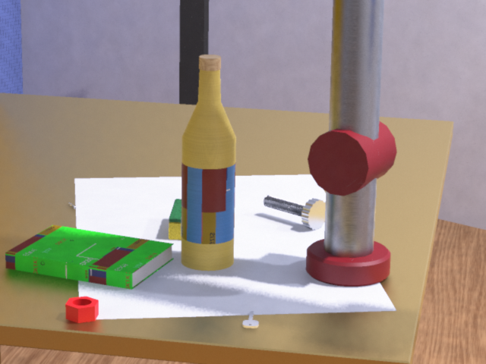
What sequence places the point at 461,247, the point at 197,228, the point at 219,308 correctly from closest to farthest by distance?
the point at 219,308 → the point at 197,228 → the point at 461,247

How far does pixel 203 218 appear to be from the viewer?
6.496ft

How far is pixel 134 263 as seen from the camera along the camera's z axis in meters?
1.957

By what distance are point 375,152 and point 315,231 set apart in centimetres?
29.4

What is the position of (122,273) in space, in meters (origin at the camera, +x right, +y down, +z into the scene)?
(-0.164, 0.124, 1.925)

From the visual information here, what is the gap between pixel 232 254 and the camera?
202.3 cm

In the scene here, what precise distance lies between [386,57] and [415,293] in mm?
3025

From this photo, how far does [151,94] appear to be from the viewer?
5.595m

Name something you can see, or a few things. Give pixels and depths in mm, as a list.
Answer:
- bolt (306, 212): 2164 mm
- nut (82, 309): 1806 mm

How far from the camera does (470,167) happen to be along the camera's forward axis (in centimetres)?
478.3

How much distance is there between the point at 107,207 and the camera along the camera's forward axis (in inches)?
89.54

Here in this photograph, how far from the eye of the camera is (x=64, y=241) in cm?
203.9

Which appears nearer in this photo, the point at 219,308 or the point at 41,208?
the point at 219,308

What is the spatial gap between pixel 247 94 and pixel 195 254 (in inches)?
131.06

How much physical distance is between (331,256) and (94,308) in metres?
0.354

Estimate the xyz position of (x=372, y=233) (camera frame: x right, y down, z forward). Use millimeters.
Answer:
(180, 71, 1972)

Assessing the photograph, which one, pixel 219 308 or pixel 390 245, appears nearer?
pixel 219 308

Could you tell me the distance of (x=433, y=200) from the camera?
7.695ft
